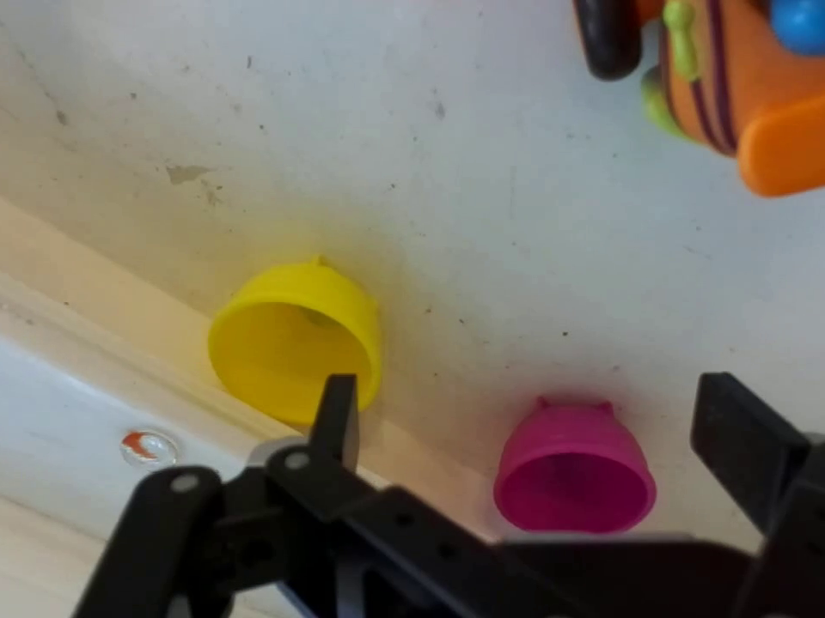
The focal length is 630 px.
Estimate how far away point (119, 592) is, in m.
0.084
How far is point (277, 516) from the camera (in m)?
0.111
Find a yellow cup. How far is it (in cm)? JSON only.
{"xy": [294, 333], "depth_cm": 23.1}
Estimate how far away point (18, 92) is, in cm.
19.9
